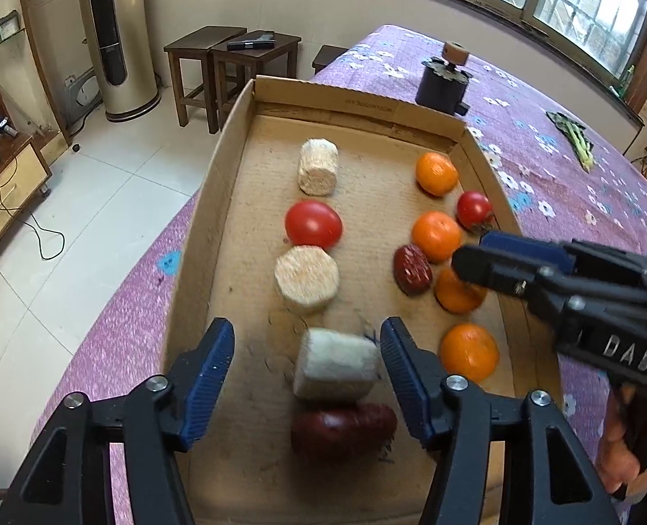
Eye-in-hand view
[INFO] camera-to-glossy tomato seen at 313,224 distance (mm): 160
[INFO] lens-to-dark wrinkled date seen at 344,430 distance (mm): 110
[INFO] depth to the cardboard tray seen at 203,198 (mm): 145
[INFO] d(the glossy tomato seen at 313,224, the dark wrinkled date seen at 344,430) (mm): 102
[INFO] point 406,309 camera range (mm): 173
